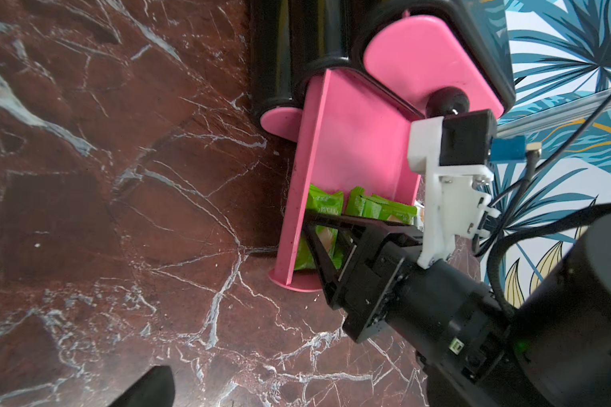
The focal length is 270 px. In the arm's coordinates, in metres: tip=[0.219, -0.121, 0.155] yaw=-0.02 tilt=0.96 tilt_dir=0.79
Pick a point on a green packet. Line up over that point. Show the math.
Green packet: at (325, 203)
Where the gripper would land: (162, 322)
Error right in the picture ≈ 0.107 m
Error up in the picture ≈ 0.090 m
Picture right, in the arm's axes = (cos(yaw), sin(yaw)) = (cos(-0.02), sin(-0.02)) = (1.000, -0.020)
Picture up, in the arm's axes = (-sin(yaw), cos(yaw)) = (0.020, 1.000)
Move = error right × picture right + error up × picture up = 0.107 × (1.000, -0.020) + 0.090 × (0.020, 1.000) = (0.109, 0.088) m
Target = tip + move = (0.219, -0.121) + (0.109, 0.088) = (0.328, -0.033) m
Distance to move = √(0.109² + 0.088²) = 0.140 m
Lined up already (within 0.02 m)? 0.140 ≥ 0.02, so no
